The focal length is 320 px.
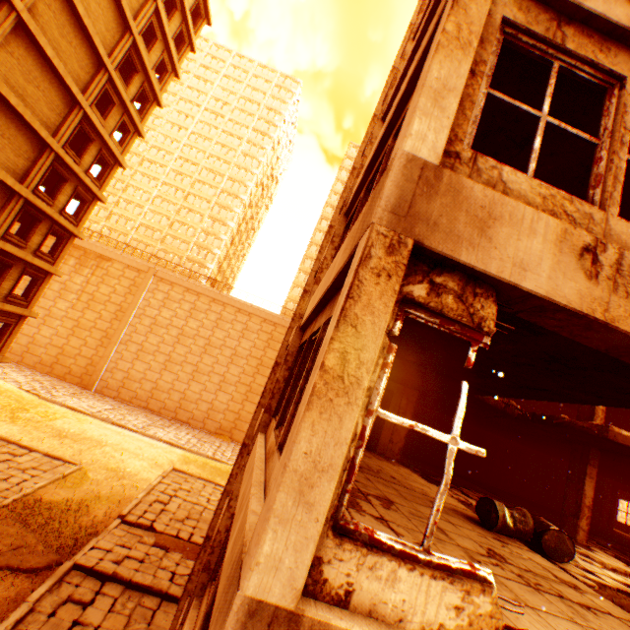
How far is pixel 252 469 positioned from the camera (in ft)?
13.6

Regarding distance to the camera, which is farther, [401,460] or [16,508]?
[16,508]

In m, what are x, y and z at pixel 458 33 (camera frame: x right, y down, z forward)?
(1.22, -2.39, 2.68)

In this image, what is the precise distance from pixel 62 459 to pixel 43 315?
2830 cm

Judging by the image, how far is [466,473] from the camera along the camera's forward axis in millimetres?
16984

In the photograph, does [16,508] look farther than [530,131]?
Yes

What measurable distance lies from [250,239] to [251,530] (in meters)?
80.2

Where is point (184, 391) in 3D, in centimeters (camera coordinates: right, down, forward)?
(-1802, 1054, 4353)

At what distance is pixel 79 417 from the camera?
30656mm

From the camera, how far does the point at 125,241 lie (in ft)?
180

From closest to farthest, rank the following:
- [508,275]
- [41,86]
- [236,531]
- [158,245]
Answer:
[508,275] → [236,531] → [41,86] → [158,245]

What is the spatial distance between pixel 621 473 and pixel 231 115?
74428 mm

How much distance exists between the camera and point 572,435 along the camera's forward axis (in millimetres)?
9406

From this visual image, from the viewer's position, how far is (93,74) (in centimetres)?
1812

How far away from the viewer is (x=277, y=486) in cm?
182

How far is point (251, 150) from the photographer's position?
62.4 meters

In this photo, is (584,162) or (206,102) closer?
(584,162)

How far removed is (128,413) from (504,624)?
4353 centimetres

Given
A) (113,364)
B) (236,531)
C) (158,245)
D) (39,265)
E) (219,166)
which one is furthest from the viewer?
(219,166)

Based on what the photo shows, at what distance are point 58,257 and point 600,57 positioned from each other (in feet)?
87.4

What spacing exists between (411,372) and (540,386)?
3.52 m

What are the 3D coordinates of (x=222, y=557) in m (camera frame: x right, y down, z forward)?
(-1.67, 4.41, 5.72)

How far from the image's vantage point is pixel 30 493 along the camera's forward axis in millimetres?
18297
